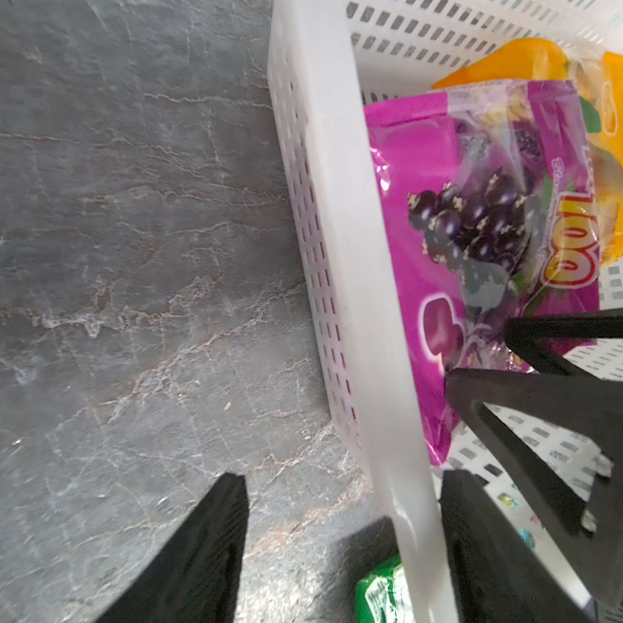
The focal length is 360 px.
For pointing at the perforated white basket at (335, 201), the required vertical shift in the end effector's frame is up.
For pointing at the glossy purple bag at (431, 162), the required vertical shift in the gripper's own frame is up.
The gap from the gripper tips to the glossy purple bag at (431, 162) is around 117 millimeters.
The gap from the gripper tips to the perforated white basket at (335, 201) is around 72 millimeters.
